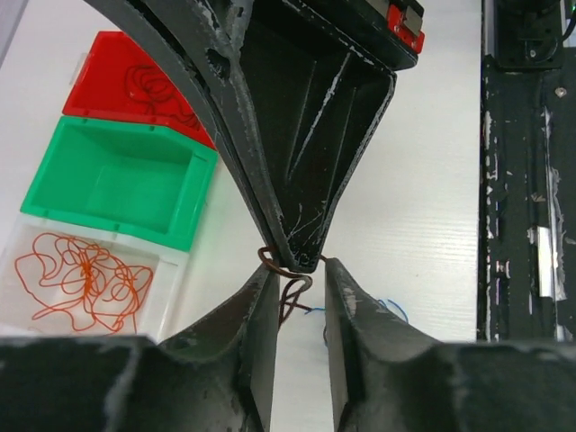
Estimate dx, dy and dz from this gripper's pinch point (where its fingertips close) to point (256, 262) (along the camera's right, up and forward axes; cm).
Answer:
(-4.0, -3.2, 28.5)

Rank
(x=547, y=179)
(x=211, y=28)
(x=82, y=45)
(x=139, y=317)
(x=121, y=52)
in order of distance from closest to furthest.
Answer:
1. (x=211, y=28)
2. (x=547, y=179)
3. (x=139, y=317)
4. (x=121, y=52)
5. (x=82, y=45)

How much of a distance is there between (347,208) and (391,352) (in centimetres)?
37.2

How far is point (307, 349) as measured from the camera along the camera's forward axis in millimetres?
395

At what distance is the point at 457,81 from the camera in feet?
1.466

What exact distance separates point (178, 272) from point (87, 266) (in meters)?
0.127

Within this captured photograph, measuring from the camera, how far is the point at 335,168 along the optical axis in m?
0.145

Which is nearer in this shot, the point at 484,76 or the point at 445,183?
the point at 445,183

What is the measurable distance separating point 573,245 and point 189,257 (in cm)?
40.3

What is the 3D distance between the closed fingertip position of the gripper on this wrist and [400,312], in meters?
0.271

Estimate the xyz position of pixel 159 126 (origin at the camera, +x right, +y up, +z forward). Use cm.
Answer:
(-13.7, 9.6, 42.3)

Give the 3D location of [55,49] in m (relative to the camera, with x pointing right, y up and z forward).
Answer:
(-0.356, 0.255, 0.610)

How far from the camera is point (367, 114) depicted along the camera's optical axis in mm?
140

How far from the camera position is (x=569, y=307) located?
34.9cm

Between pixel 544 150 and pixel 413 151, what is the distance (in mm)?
136

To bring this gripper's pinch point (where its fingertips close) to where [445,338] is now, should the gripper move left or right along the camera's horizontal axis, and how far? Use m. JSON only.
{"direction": "right", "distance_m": 0.148}

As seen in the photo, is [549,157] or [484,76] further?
[484,76]

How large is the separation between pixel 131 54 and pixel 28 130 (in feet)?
0.666

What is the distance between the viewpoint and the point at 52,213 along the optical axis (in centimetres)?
41.7

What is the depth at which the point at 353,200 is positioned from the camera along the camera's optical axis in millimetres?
432

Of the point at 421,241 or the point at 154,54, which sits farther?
the point at 421,241

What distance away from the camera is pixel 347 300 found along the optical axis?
10.0 centimetres

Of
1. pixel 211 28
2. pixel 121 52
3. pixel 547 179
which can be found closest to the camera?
pixel 211 28

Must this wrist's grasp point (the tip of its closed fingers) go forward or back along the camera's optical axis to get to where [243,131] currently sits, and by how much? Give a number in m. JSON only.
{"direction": "back", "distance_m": 0.030}

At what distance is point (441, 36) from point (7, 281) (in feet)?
1.849

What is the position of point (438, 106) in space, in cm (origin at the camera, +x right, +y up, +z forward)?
(17.5, 12.7, 44.3)

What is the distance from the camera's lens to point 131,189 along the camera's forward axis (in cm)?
49.9
